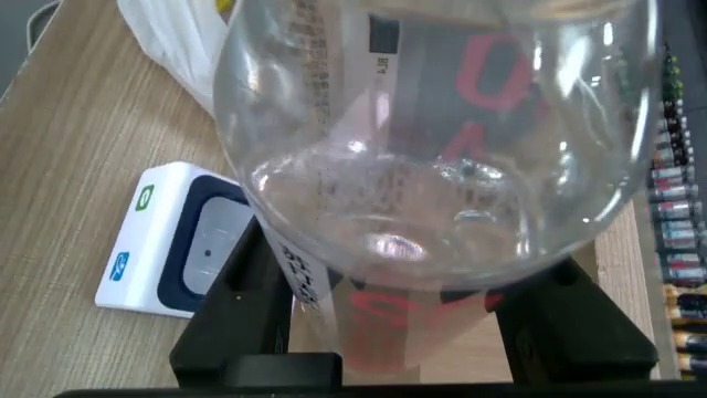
In camera coordinates, pixel (22, 136) has a depth of 19.5 centimeters.
The depth of pixel (43, 118) is 20.2 centimeters.
distance from pixel (70, 35) to pixel (46, 20) is roughly 1.4 centimeters
In this image, the depth of pixel (70, 35) is roughly 21.7 centimeters.
Looking through the camera, pixel (46, 20) is about 21.4 centimeters away.
